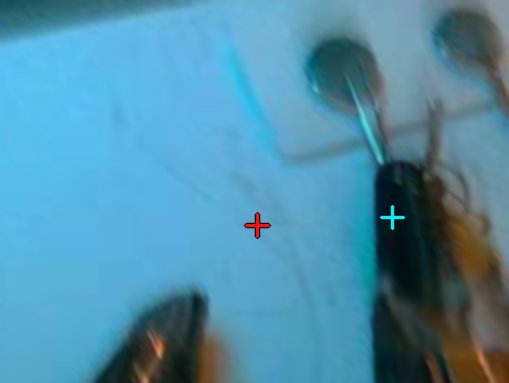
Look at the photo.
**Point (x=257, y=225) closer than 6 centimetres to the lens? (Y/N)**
N

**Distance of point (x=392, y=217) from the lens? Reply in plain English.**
About 12 centimetres from the camera.

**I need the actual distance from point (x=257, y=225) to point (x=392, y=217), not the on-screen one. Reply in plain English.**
It comes to 3 centimetres.

